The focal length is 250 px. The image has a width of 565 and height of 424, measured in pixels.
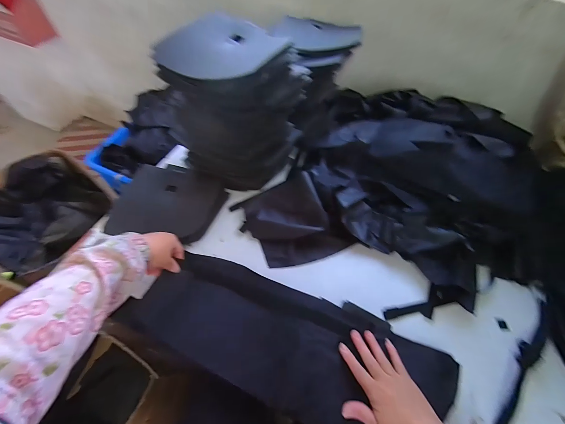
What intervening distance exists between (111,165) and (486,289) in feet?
3.644

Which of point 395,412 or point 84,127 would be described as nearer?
point 395,412

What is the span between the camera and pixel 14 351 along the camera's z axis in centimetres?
23.3

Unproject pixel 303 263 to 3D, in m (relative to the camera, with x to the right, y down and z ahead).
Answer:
(0.046, 0.114, 0.553)

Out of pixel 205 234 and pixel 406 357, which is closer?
pixel 406 357

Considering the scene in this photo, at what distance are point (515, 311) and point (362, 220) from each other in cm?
34.6

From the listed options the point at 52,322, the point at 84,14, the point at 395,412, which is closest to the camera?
the point at 52,322

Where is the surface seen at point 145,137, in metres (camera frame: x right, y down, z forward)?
(-0.501, -0.270, 0.906)

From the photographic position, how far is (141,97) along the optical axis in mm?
981

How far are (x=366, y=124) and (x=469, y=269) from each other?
0.429 m

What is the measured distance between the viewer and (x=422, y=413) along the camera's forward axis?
1.173 feet

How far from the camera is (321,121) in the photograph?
769 millimetres

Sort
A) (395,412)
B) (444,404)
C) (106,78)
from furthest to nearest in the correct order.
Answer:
(106,78) → (444,404) → (395,412)

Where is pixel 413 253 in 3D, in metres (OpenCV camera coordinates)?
(0.285, 0.091, 0.540)

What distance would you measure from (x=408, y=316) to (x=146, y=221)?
1.952 feet

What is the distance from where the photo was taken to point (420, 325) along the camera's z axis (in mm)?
491

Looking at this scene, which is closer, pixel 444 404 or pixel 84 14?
pixel 444 404

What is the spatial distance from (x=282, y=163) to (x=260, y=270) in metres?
0.287

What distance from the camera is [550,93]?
62.1 cm

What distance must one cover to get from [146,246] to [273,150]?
332 millimetres

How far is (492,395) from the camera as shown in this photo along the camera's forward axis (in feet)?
1.404

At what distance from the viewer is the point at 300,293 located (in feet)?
1.561

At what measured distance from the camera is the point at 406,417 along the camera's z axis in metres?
0.355
